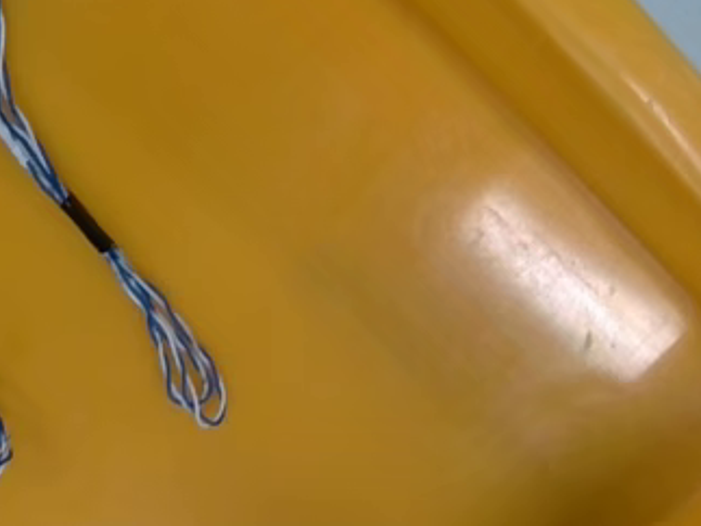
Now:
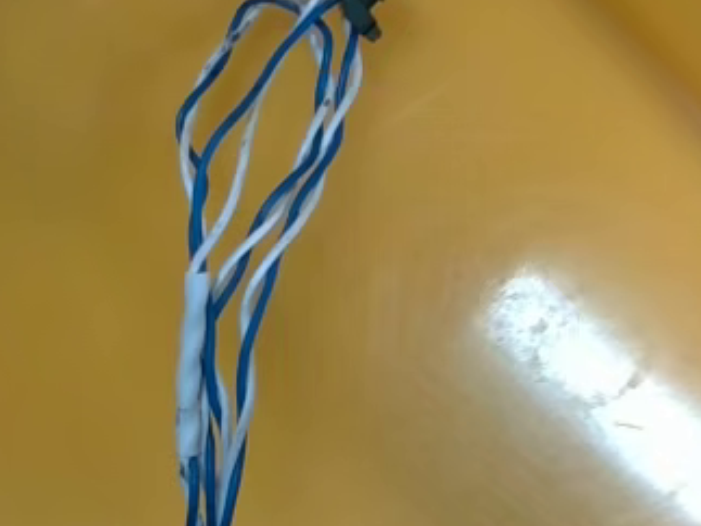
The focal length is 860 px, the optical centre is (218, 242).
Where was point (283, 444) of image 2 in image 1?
[135, 162]
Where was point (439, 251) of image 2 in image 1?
[221, 47]
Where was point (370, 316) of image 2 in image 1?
[182, 85]
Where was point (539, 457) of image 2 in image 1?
[287, 174]
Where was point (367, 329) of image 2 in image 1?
[181, 93]
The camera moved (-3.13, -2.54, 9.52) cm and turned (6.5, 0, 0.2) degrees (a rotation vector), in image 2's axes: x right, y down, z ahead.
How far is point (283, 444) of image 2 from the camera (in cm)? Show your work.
In image 1: (135, 162)
Lens distortion: small
Without the rotation = (135, 162) rotated by (-6.5, 0, -0.2) degrees = (135, 260)
Shift in y = 260 − 444 = -184 px
Pixels from centre = 260 − 242 = 18 px
Depth = (focal length × move down − pixels from centre × move ahead) ÷ shift = (860 × (-2.54) − 18 × 9.52) ÷ (-184) = (-2184.4 − 171.36) ÷ (-184) = -2355.76 ÷ (-184) = 12.8 cm
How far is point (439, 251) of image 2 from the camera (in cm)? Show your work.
In image 1: (221, 47)
Lens distortion: small
Without the rotation = (221, 47) rotated by (-6.5, 0, -0.2) degrees = (220, 147)
Shift in x = 220 − 439 = -219 px
Pixels from centre = 220 − 218 = 2 px
Depth = (focal length × move right − pixels from centre × move ahead) ÷ shift = (860 × (-3.13) − 2 × 9.52) ÷ (-219) = (-2691.8 − 19.04) ÷ (-219) = -2710.84 ÷ (-219) = 12.4 cm
